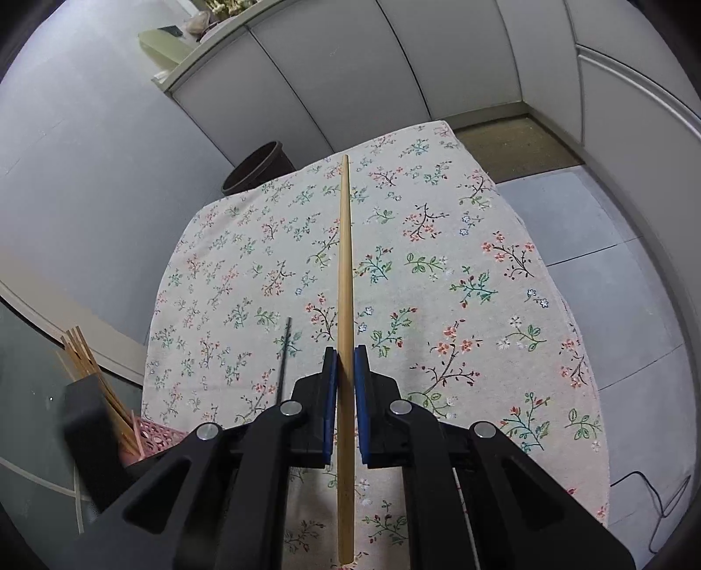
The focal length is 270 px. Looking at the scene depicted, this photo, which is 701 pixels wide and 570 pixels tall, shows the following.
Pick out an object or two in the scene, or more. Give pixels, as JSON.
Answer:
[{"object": "bamboo chopstick", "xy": [345, 272]}]

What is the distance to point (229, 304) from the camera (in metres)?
0.382

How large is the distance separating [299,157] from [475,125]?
0.720 m

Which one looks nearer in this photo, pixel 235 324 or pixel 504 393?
pixel 504 393

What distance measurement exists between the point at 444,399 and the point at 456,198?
220mm

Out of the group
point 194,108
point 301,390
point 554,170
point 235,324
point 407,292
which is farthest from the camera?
point 194,108

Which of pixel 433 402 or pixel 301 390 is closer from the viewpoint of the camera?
pixel 301 390

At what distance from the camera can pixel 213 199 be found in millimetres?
870

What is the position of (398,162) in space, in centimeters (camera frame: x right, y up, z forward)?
(8.0, 19.1, 36.7)

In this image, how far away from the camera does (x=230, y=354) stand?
330 millimetres

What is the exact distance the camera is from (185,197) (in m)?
0.745

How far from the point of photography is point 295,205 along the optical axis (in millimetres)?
432

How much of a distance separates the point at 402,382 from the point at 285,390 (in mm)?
124

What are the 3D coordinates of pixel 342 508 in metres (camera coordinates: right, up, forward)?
(-0.001, -0.092, 0.087)

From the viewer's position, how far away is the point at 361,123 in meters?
0.859

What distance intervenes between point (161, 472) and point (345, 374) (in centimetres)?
8.4

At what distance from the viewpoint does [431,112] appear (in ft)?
2.615

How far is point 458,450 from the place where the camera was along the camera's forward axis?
63mm
